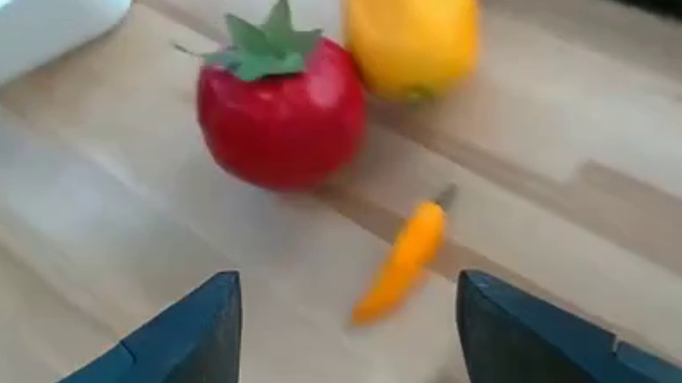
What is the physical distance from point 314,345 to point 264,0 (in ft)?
0.590

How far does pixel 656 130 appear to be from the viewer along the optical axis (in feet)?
0.743

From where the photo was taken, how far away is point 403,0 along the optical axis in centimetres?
21.2

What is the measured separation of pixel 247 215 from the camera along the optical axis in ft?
0.843

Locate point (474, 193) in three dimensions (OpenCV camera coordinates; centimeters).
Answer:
(5.4, 0.1, 23.6)

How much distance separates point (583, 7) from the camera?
9.87 inches

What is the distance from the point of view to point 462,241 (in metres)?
0.230

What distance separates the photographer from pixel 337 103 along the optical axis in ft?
0.687

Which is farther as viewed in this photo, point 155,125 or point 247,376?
point 155,125

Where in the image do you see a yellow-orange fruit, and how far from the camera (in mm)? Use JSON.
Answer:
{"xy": [410, 4], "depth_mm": 211}

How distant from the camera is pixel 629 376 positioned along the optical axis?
67 mm

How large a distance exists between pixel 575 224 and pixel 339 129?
98mm

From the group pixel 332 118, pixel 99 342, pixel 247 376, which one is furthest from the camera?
pixel 99 342

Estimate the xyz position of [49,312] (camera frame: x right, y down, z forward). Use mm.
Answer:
(-143, 60, 266)

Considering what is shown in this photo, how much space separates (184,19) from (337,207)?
5.69 inches

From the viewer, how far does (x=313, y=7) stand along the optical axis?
0.940 ft

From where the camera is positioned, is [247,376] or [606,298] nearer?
[606,298]

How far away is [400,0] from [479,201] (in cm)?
8.6
